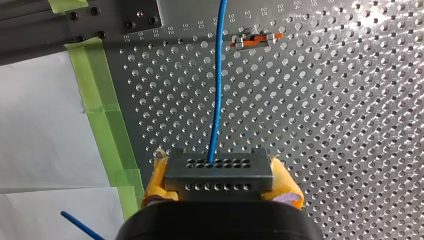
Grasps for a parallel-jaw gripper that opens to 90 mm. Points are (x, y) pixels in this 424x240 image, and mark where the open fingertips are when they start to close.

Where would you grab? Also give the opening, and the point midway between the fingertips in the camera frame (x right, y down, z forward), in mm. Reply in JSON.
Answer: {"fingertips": [[249, 21], [252, 57]], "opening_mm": 30, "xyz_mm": [32, -75, 257]}

